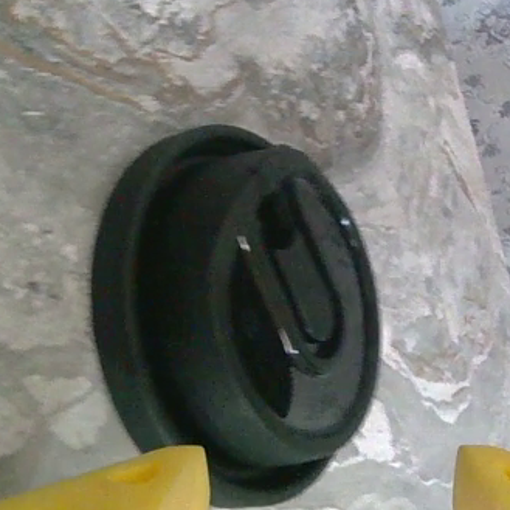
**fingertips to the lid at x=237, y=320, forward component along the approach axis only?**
roughly 32 mm

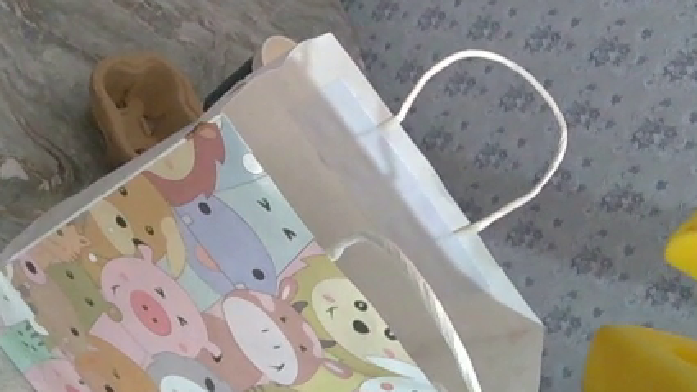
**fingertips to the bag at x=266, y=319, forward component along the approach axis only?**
roughly 148 mm

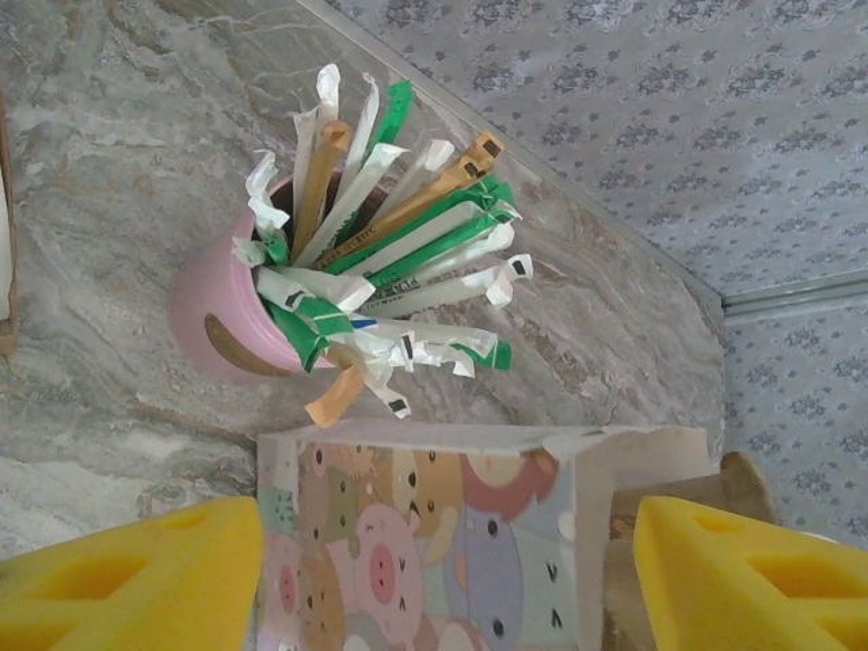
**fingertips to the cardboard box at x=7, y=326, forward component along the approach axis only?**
roughly 170 mm

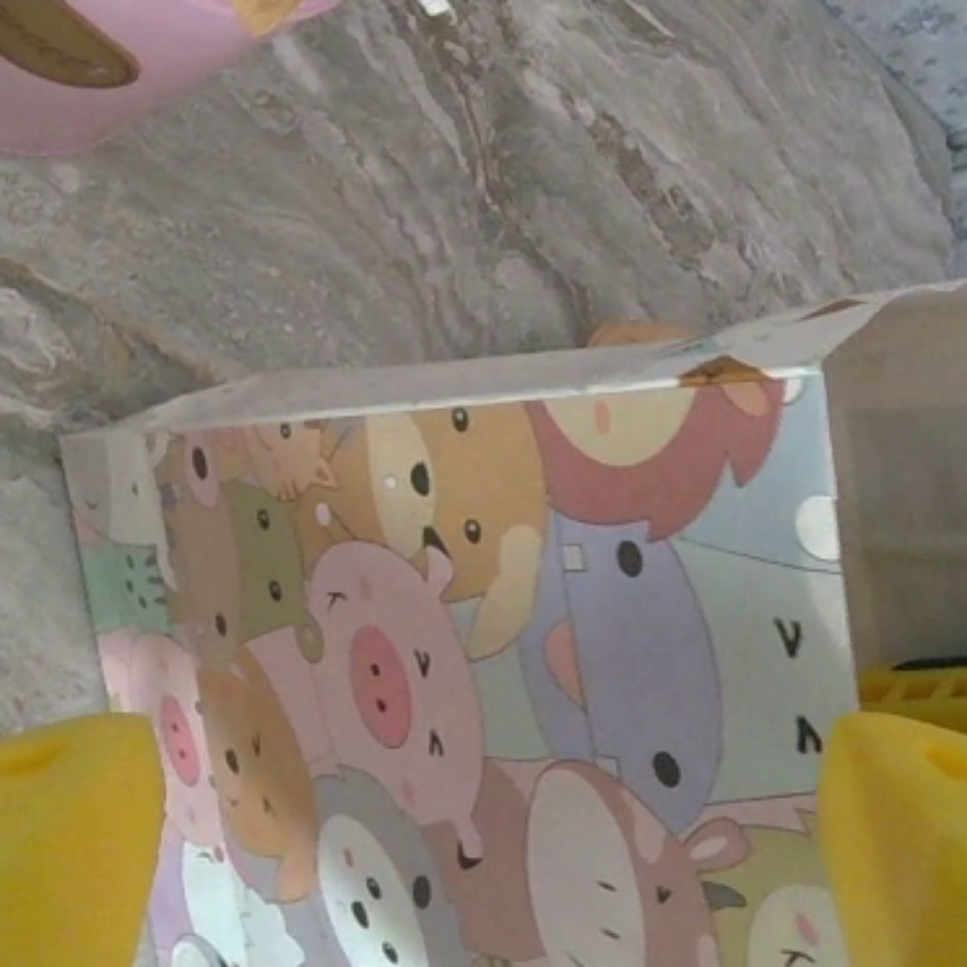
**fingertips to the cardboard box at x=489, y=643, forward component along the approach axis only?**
roughly 71 mm

